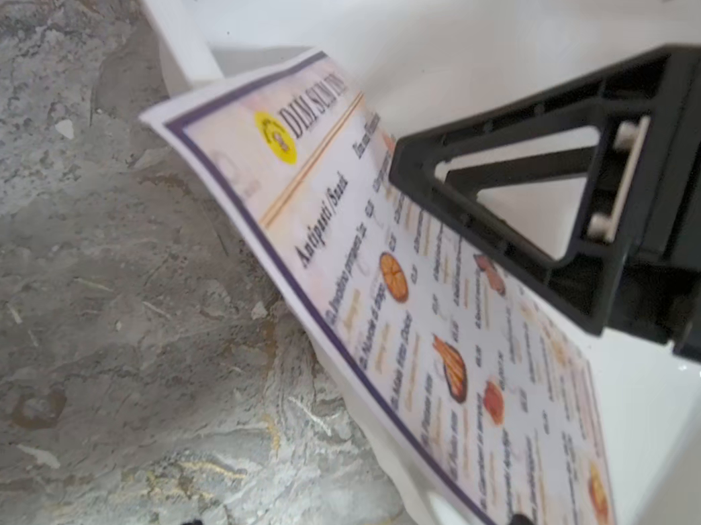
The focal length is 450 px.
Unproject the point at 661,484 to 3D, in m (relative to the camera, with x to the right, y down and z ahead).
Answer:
(0.178, 0.120, 0.252)

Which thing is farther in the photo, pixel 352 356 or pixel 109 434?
pixel 109 434

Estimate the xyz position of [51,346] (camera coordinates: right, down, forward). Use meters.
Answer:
(-0.094, 0.025, 0.142)

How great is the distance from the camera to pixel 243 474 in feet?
0.533

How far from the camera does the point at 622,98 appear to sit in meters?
0.116

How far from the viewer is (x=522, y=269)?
5.03 inches

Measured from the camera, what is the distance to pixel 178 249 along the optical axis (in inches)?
6.39

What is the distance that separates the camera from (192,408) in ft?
0.518

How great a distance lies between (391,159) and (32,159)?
0.119 meters

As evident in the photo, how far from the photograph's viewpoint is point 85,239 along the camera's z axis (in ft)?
0.492

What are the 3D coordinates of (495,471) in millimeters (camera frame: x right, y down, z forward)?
(40, 54, 123)

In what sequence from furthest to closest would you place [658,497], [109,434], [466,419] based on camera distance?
[658,497], [109,434], [466,419]

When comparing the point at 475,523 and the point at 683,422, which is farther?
the point at 683,422

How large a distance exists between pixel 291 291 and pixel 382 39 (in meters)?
0.145

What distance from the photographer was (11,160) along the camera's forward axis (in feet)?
0.472

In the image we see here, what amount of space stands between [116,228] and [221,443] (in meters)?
0.079

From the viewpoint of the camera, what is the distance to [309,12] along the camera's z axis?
185mm

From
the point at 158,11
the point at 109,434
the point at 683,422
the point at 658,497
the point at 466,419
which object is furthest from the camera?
the point at 683,422

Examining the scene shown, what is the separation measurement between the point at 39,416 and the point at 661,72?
0.194m

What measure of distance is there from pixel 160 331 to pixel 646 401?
0.871 ft

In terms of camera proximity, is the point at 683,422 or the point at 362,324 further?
the point at 683,422

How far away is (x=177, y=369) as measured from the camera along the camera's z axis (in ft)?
0.516

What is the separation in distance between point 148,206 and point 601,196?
5.62 inches
